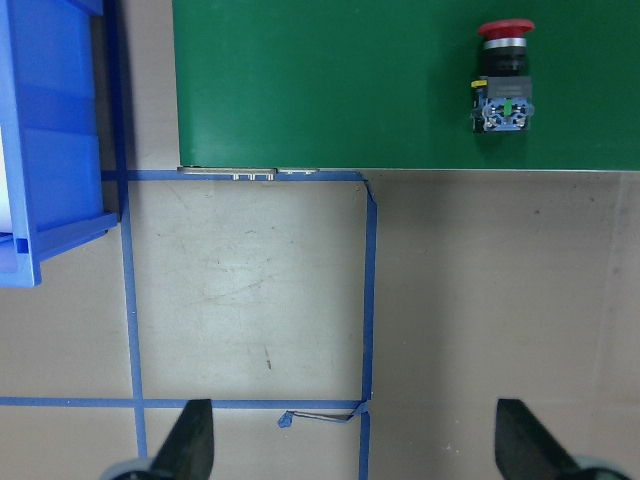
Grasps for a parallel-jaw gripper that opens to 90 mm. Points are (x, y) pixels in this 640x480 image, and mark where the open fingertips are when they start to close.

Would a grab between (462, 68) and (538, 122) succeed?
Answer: Yes

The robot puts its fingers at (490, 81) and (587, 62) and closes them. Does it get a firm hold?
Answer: No

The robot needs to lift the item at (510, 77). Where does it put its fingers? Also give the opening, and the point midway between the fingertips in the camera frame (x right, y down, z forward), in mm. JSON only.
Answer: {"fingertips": [[494, 139], [496, 19]], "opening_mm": 90, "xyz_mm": [133, -123, 359]}

